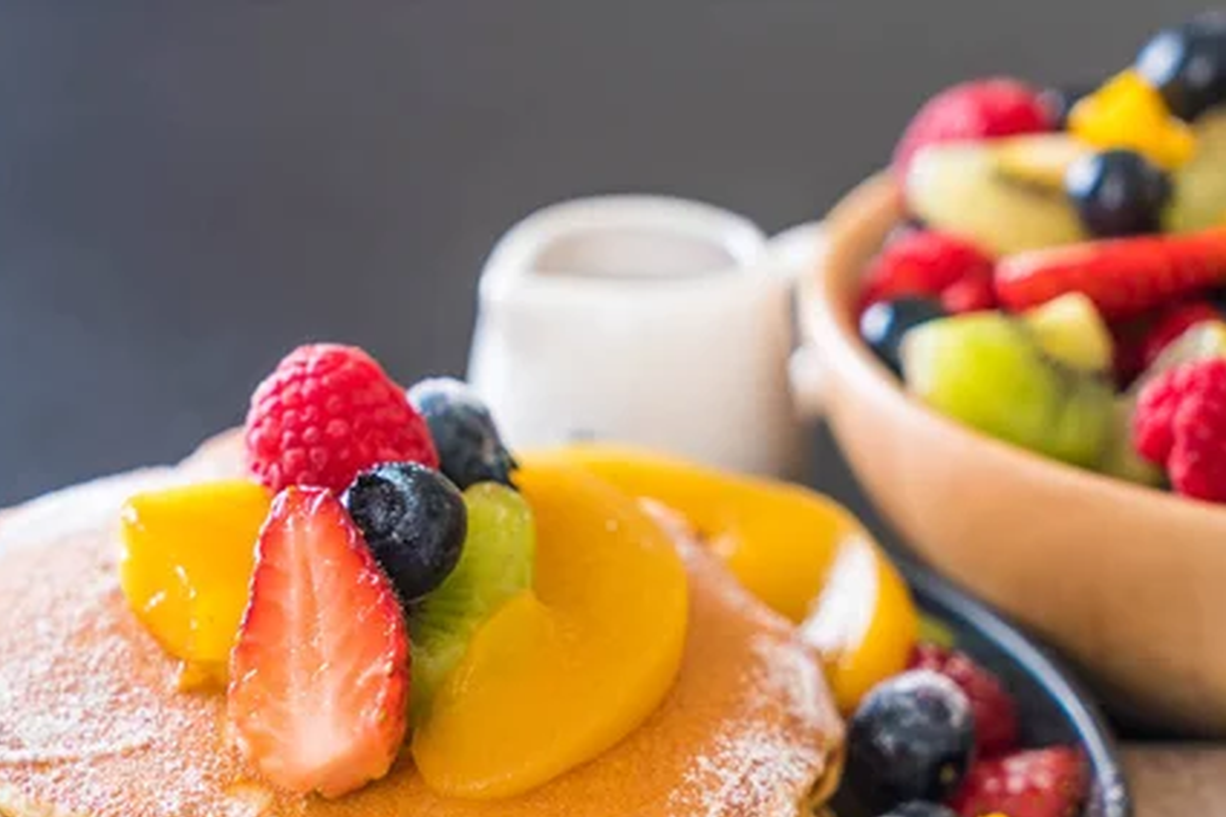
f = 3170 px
The z-distance from the camera to the mango slice at 783,558 is 447 mm.
The distance from the camera to the kiwi slice at 471,587 is 377 mm.
The spot at pixel 812,79 appears at a camera distance of 698 mm.
